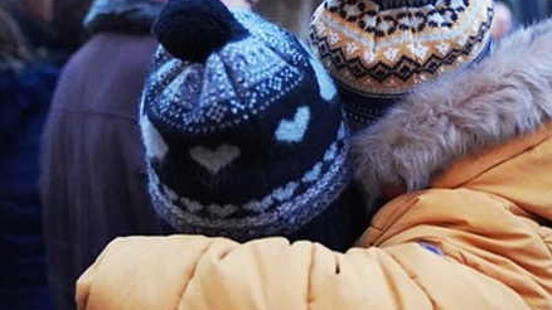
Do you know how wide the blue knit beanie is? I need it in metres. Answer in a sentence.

That'd be about 0.21 m.

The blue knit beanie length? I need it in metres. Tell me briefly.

Around 0.30 m, longest side.

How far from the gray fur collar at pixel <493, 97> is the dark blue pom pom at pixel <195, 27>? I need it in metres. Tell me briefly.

0.31 m or so.

